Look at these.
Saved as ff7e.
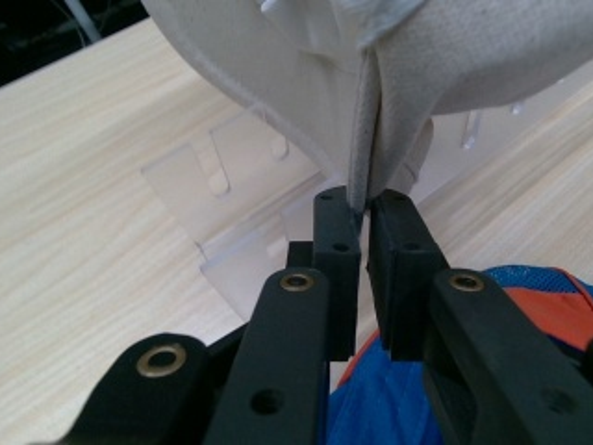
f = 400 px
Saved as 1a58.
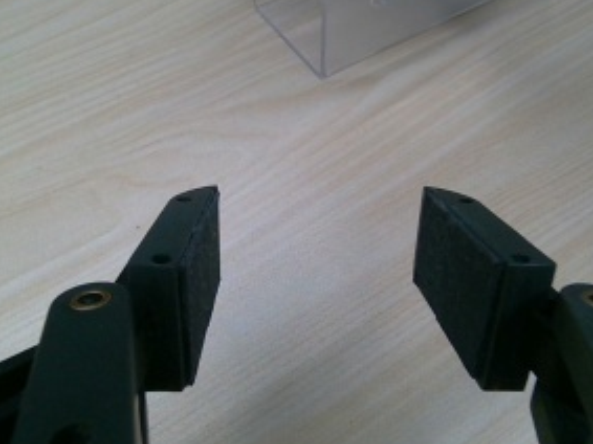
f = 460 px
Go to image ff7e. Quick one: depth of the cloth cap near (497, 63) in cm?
approximately 7.8 centimeters
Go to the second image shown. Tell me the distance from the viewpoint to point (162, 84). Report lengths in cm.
approximately 20.5 centimeters
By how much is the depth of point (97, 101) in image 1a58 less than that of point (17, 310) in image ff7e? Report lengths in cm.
3.8 centimeters
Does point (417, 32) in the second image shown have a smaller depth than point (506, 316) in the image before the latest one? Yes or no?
no
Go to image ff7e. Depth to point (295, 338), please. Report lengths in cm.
approximately 6.1 centimeters
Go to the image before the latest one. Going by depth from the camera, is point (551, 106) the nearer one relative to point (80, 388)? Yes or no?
no
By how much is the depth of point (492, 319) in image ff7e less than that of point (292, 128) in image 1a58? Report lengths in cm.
12.7 centimeters
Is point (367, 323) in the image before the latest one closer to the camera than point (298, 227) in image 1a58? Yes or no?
no
